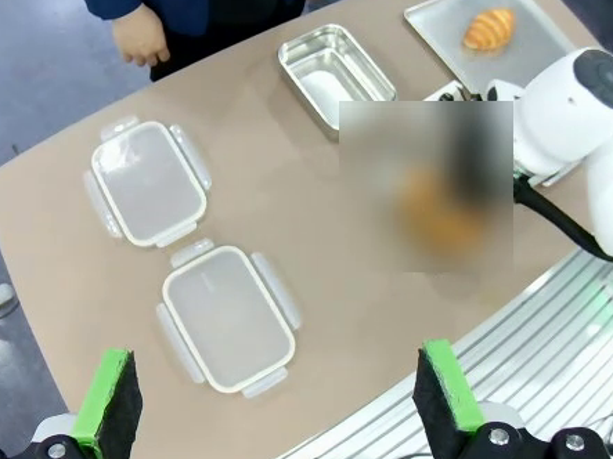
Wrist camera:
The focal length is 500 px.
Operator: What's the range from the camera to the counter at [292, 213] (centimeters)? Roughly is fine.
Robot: 73 centimeters
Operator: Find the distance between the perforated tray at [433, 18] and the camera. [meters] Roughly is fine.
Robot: 0.88 meters
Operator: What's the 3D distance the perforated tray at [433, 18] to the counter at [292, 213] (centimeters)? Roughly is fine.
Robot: 48 centimeters
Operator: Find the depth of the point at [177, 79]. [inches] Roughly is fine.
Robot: 31 inches
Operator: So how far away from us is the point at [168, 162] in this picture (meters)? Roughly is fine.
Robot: 0.73 meters
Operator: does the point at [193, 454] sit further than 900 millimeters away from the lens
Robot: no
